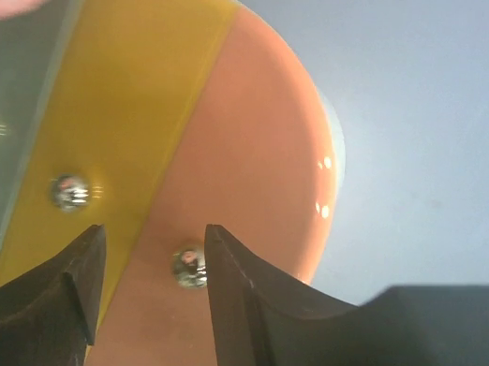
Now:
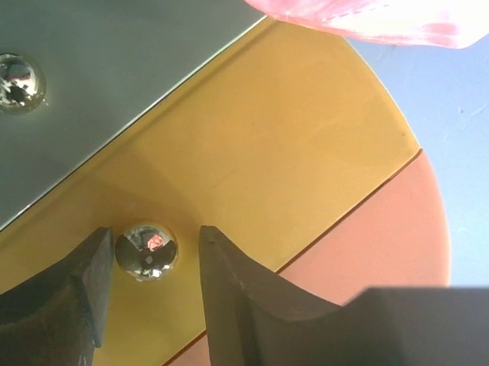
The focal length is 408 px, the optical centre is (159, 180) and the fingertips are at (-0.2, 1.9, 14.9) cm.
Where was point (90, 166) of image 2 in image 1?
[28, 159]
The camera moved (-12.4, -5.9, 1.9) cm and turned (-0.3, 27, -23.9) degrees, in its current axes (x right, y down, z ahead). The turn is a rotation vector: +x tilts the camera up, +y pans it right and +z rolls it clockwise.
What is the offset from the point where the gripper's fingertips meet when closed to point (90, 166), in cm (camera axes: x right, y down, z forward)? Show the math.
In image 1: (28, 159)
Lens distortion: small
With the camera's turn undone = (28, 159) rotated by (0.3, -27, 23.9) degrees = (-208, 33)
Parallax in x = -208 - 90 = -298 px
Pixels from centre = -208 - 159 = -367 px
Depth = (focal length * move right - pixels from centre * move ahead) / parallax = (408 * (-12.4) - (-367) * 1.9) / (-298) = (-5059.2 - (-697.3)) / (-298) = -4361.9 / (-298) = 14.6 cm
Right of the camera = (x - centre x) * depth / focal length = (90 - 159) * 14.6 / 408 = -2.5 cm
Down from the camera = (y - centre y) * depth / focal length = (166 - 180) * 14.6 / 408 = -0.5 cm
From the fingertips = (right, down, depth) - fingertips = (-2.5, -0.5, 14.6) - (-0.2, 1.9, 14.9) = (-2.3, -2.4, -0.3) cm
Between the fingers? no
